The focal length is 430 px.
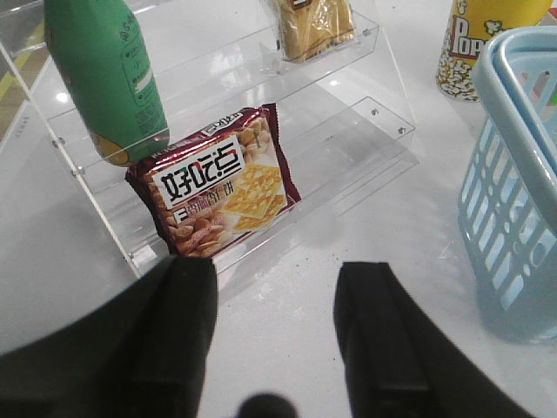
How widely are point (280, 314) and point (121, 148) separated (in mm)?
204

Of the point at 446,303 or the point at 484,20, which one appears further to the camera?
the point at 484,20

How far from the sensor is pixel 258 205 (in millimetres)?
417

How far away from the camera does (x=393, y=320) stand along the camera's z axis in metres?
0.088

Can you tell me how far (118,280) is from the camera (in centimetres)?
42.0

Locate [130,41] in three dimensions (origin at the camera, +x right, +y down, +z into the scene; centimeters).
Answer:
(-10.7, -10.6, 30.7)

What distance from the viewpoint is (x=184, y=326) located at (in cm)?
8.6

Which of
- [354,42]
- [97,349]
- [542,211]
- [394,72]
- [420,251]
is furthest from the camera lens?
[394,72]

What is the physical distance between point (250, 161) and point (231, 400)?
0.202m

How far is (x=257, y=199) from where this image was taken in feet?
1.353

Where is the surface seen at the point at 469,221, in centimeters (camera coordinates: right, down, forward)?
(18.8, 3.2, 42.5)

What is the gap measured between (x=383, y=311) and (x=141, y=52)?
291 mm

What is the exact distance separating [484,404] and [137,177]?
0.315 m

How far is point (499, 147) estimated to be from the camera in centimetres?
34.3

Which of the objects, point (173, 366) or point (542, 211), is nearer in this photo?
point (173, 366)

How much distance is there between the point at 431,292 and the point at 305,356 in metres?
0.135

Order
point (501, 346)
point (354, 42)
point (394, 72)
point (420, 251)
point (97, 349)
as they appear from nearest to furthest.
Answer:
1. point (97, 349)
2. point (501, 346)
3. point (420, 251)
4. point (354, 42)
5. point (394, 72)

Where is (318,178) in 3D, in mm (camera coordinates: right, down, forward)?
(47, -14, 500)

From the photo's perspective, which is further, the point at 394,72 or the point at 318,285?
the point at 394,72

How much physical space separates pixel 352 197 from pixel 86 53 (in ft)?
0.992

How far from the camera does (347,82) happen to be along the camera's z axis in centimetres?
61.7

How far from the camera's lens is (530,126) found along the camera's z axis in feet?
0.920

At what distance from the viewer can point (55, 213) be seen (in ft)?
1.560
